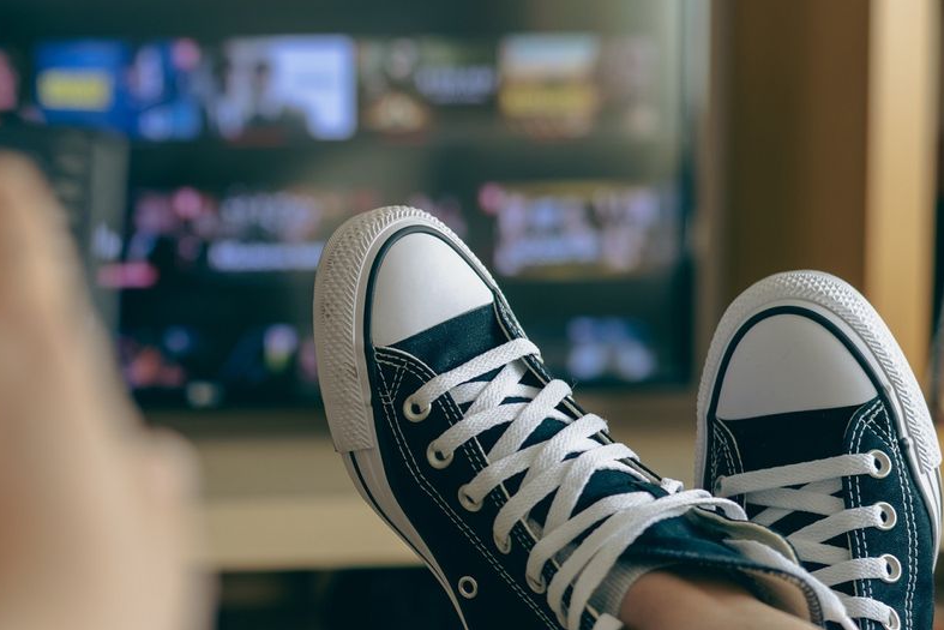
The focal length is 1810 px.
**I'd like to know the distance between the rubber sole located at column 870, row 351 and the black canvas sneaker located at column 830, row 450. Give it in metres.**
Somewhere around 0.045 m.

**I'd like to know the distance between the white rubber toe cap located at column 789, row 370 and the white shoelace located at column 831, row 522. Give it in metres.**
Somewhere around 0.066 m.

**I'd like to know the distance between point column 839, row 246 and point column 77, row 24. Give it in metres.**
Somewhere around 0.457 m.

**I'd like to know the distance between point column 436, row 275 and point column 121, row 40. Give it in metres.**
Somewhere around 0.337 m.

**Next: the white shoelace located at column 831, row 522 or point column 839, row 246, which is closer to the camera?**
The white shoelace located at column 831, row 522 is closer.

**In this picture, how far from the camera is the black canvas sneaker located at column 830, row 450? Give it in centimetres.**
It's 74.7 cm away.

